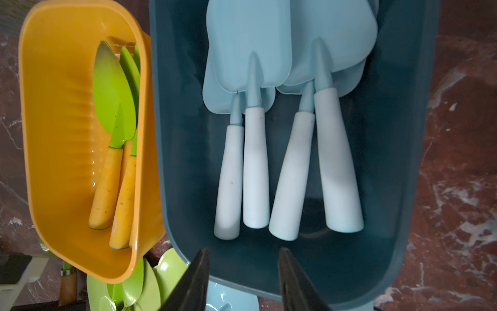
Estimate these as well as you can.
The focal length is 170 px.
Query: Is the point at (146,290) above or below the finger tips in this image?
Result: The point at (146,290) appears below the finger tips in the image.
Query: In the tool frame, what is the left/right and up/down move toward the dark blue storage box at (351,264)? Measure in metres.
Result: Shift 0.077 metres right and 0.034 metres down.
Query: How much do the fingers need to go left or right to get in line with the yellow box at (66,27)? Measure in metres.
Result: It comes to 0.192 metres left.
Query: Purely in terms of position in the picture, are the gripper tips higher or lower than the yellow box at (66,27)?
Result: In the picture, the gripper tips appear lower than the yellow box at (66,27).
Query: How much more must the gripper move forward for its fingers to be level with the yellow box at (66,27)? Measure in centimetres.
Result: Around 15.9 centimetres forward.
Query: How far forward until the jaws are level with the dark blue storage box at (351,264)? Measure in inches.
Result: About 0.7 inches along the axis.
